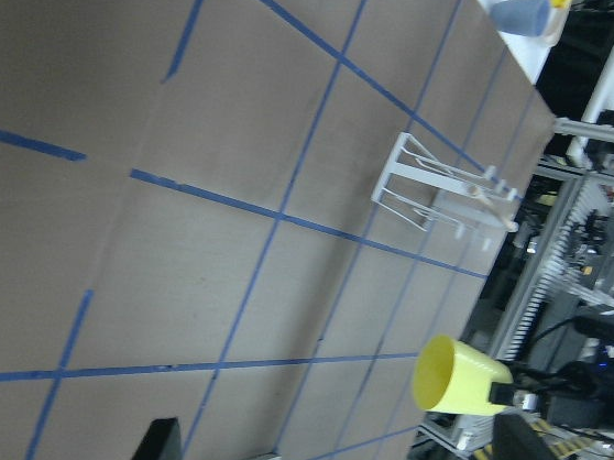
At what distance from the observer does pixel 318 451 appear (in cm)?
109.6

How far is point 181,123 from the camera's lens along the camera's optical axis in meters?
0.574

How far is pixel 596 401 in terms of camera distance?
0.510 m

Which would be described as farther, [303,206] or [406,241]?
[406,241]

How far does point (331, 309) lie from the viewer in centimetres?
94.4

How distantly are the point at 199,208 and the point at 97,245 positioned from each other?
136mm

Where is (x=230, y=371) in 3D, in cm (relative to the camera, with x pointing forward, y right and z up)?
(78.4, -11.9, -22.0)

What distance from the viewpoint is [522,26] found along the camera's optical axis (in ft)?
3.520

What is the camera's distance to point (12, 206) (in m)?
0.468

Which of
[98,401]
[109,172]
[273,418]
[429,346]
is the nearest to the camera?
[109,172]

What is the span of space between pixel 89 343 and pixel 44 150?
0.232 m

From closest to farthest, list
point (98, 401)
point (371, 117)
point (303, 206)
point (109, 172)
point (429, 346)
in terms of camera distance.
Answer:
point (109, 172), point (429, 346), point (98, 401), point (303, 206), point (371, 117)

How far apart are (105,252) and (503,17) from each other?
3.080 ft

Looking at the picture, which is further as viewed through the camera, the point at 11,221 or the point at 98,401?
the point at 98,401

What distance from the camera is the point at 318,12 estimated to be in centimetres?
67.5

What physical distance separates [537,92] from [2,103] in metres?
1.254

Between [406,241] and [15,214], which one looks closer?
[15,214]

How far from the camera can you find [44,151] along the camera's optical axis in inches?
18.64

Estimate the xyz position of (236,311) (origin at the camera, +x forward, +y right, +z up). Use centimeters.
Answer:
(74.9, -10.5, -12.1)

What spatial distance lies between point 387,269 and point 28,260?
2.337ft

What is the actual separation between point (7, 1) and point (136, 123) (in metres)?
0.157

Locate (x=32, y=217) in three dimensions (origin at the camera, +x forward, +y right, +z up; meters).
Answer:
(0.485, -0.265, 0.012)

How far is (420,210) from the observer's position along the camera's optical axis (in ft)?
3.501
